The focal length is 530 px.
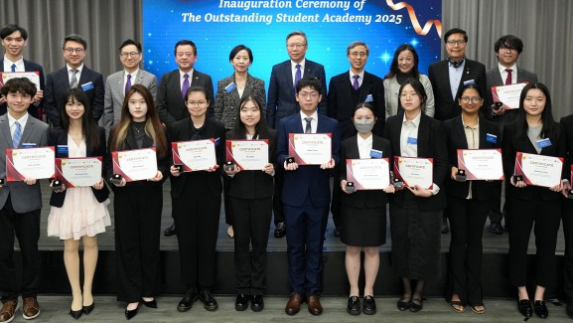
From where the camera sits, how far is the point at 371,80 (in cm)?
407

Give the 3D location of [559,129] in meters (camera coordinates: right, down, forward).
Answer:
(1.71, -0.20, 3.28)

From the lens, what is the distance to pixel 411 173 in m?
3.26

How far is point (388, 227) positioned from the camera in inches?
175

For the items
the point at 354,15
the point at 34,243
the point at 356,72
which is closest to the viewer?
the point at 34,243

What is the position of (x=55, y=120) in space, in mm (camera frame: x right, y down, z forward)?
(-1709, -302, 3961)

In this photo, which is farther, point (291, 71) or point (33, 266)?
point (291, 71)

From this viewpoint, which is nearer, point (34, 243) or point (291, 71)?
point (34, 243)

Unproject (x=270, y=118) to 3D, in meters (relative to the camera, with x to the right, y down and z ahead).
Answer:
(-0.12, -0.33, 4.14)

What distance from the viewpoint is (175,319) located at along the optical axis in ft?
11.1

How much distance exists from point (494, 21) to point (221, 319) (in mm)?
6667

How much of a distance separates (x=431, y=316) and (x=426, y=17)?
4.81 m

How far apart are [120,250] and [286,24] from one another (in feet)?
15.5

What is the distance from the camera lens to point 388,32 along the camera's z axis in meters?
7.16

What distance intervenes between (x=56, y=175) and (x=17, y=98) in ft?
1.71

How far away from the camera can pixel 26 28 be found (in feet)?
27.6

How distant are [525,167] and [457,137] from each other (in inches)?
17.5

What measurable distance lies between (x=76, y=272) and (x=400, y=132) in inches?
89.4

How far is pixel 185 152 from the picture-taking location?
3.25m

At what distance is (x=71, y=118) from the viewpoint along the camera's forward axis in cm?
332

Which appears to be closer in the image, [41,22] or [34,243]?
[34,243]

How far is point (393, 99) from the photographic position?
413 cm

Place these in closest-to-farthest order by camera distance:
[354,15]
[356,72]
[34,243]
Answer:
[34,243] < [356,72] < [354,15]
